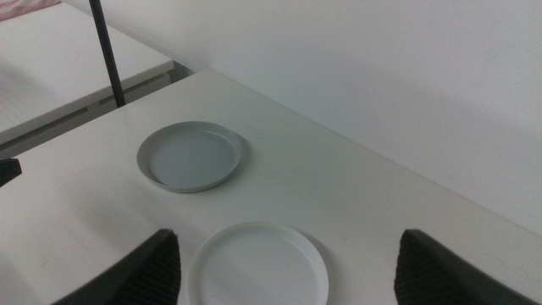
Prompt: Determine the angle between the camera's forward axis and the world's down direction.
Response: about 49°

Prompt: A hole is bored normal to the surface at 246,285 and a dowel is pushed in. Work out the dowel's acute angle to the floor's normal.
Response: about 1°

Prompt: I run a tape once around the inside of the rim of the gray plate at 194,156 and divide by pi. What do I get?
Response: about 0.17 meters

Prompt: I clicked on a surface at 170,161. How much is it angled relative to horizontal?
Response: about 1°

